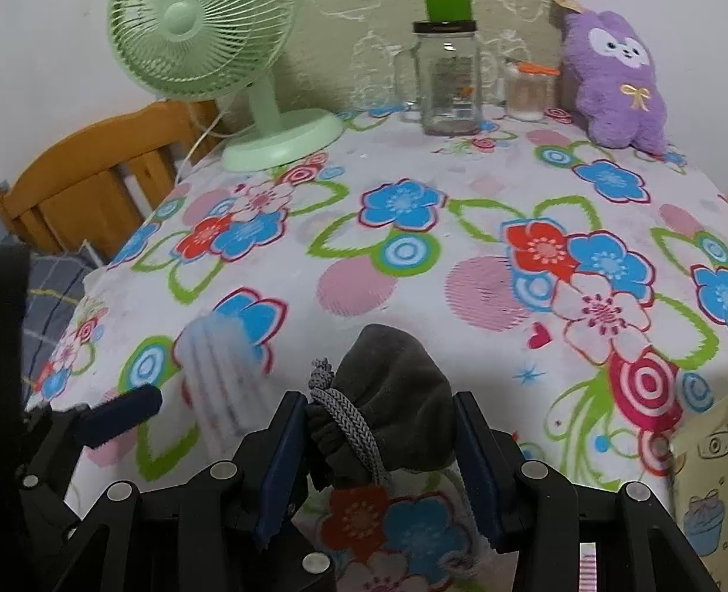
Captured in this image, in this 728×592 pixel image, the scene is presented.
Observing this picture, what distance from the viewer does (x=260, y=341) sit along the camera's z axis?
21.9 cm

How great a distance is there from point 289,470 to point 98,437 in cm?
10.7

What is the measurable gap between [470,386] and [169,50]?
15.39 inches

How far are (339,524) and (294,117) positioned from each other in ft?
1.605

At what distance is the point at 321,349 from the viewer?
0.206m

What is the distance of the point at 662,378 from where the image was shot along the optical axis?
148mm

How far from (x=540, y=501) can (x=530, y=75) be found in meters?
0.459

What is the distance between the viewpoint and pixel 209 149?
0.539 meters

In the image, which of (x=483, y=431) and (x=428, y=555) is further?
(x=428, y=555)

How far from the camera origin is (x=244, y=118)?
1.765 feet

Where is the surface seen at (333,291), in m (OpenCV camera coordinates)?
(-0.020, -0.003, 0.238)

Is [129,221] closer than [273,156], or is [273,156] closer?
[273,156]

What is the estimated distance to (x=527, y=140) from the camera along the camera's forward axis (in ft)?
1.181

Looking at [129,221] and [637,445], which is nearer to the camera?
[637,445]

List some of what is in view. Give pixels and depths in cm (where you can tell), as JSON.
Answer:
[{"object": "floral tablecloth", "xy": [440, 271], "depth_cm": 23.4}, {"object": "pinched cord", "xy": [345, 424]}]

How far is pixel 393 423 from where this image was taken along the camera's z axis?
0.109 m

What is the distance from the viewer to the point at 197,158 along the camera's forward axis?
0.547 meters

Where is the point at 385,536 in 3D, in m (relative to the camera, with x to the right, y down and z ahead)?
(0.008, 0.103, 0.130)
